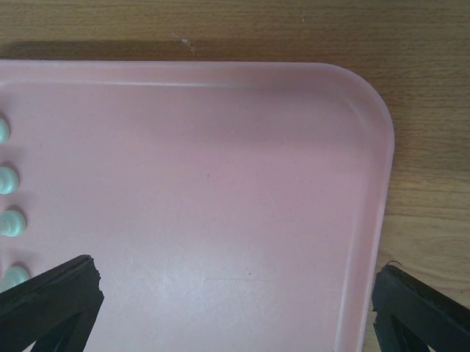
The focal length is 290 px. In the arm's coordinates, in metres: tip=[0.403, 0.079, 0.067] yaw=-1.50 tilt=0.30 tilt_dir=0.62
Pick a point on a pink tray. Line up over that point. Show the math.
Pink tray: at (219, 187)
Going straight down, the gripper lands at: (256, 222)
Gap right in the image ≈ -0.019 m
Gap up in the image ≈ 0.018 m
Image right, in the arm's axes = (cos(yaw), sin(yaw)) = (cos(-1.50), sin(-1.50)) = (0.071, -0.997)
Image up, in the arm's axes = (-sin(yaw), cos(yaw)) = (0.997, 0.071)
Move = gap right · image right + gap up · image up = -0.019 · (0.071, -0.997) + 0.018 · (0.997, 0.071) = (0.017, 0.020) m
Goal = tip + move = (0.403, 0.079) + (0.017, 0.020) = (0.420, 0.099) m
Length of the move = √(0.017² + 0.020²) = 0.026 m
Lined up before the move (within 0.02 m)? 0.026 ≥ 0.02, so no
